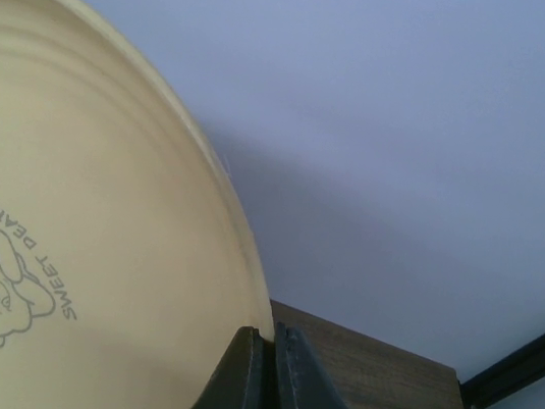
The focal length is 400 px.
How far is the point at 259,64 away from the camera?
354 millimetres

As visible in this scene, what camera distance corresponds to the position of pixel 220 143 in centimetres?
41.0

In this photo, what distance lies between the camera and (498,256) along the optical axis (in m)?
0.450

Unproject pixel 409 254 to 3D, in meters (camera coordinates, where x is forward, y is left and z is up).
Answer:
(0.467, -0.159, -0.058)

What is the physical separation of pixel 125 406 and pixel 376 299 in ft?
1.442

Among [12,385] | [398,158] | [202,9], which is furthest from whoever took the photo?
[398,158]

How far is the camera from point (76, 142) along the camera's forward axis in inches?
4.61

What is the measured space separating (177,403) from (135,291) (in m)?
0.037

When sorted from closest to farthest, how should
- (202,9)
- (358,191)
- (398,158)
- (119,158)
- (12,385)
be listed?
(119,158)
(12,385)
(202,9)
(398,158)
(358,191)

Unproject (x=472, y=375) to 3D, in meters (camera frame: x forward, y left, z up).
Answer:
(0.596, -0.299, -0.256)

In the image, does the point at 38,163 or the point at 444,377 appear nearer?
the point at 38,163

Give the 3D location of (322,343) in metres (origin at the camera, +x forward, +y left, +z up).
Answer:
(0.526, -0.066, -0.184)

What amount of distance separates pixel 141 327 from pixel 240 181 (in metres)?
0.321

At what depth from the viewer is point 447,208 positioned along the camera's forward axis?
1.379ft

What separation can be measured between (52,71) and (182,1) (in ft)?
0.840

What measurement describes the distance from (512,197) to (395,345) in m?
0.280

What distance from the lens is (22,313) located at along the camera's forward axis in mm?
133

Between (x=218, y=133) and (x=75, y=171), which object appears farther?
(x=218, y=133)

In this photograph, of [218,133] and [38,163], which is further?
[218,133]

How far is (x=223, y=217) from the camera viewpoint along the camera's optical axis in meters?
0.106

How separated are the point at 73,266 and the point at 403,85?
31.1 centimetres

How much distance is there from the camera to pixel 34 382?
0.445 feet

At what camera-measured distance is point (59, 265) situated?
0.126 meters
